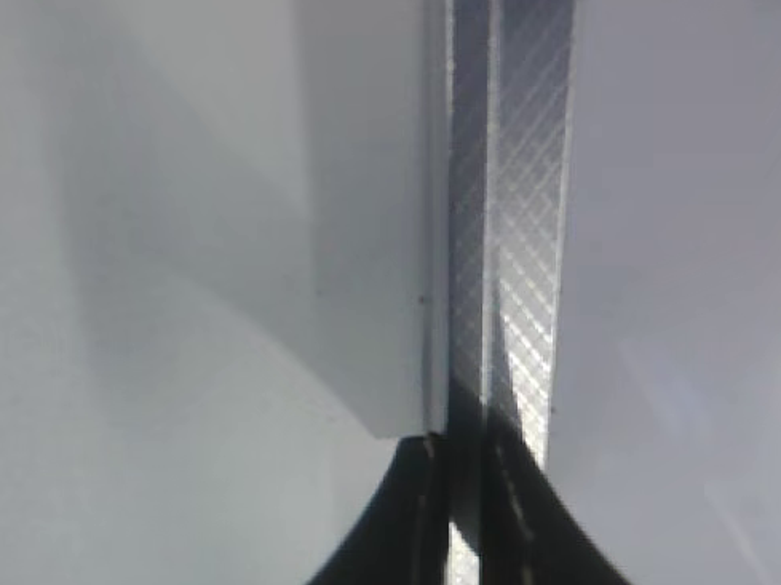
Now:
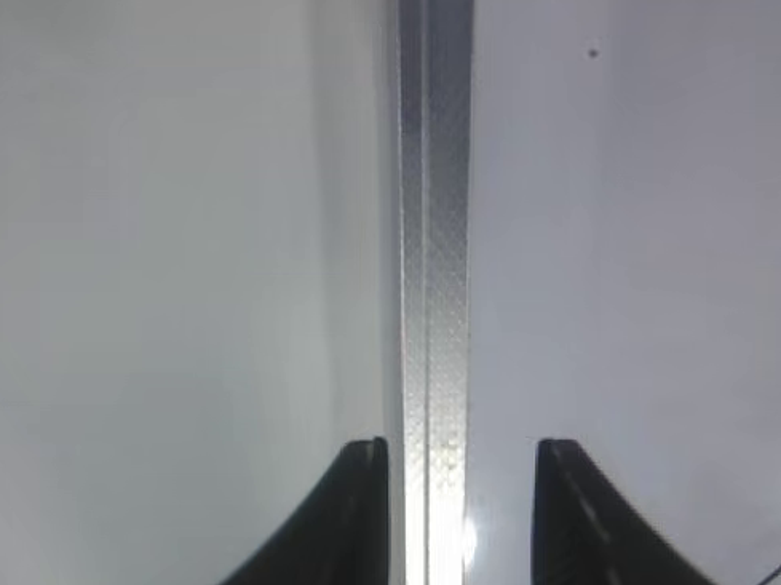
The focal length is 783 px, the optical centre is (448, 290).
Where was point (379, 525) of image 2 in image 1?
on the gripper
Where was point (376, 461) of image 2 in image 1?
on the gripper
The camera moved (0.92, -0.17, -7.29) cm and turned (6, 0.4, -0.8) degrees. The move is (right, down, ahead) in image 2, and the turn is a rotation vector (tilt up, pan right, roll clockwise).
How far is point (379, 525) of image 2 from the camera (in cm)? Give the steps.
Same point in image 1: it moves with the camera, so can't triangulate
Depth ≈ 10.3 cm
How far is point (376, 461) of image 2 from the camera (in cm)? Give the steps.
Same point in image 1: it moves with the camera, so can't triangulate
Depth ≈ 10.7 cm
